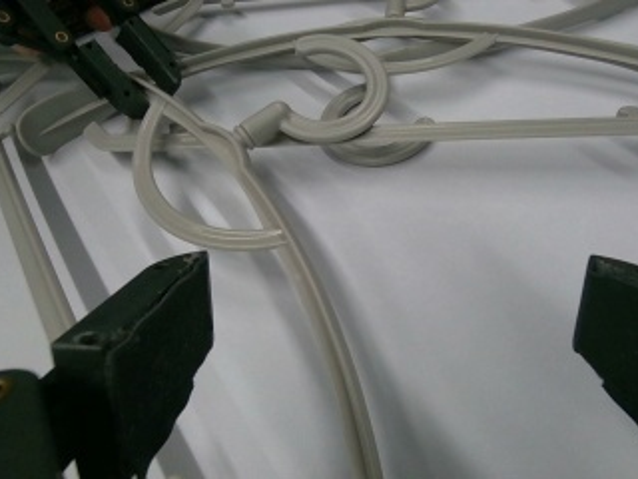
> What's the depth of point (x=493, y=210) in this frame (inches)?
7.8 inches
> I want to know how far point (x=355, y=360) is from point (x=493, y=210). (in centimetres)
9.5 centimetres
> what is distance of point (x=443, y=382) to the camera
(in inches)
6.2 inches
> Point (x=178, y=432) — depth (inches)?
6.5 inches
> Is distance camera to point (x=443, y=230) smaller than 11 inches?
Yes
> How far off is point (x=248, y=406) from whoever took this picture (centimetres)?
16.5 centimetres
